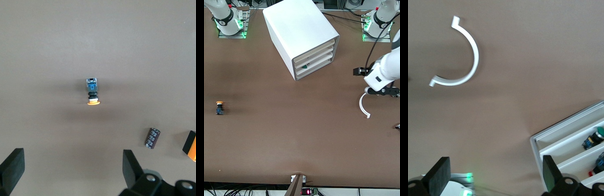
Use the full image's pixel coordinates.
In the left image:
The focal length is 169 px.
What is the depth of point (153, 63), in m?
0.513
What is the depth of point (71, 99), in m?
0.540
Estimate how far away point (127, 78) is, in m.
0.524
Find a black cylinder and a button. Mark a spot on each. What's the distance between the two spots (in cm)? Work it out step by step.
Black cylinder: at (152, 137), depth ≈ 53.3 cm
Button: at (93, 91), depth ≈ 50.7 cm
Offset across the image ≈ 24.0 cm
Depth offset = 53.3 − 50.7 = 2.6 cm
Total distance = √(offset across the image² + depth offset²) = √(24.0² + 2.6²) = 24.1 cm
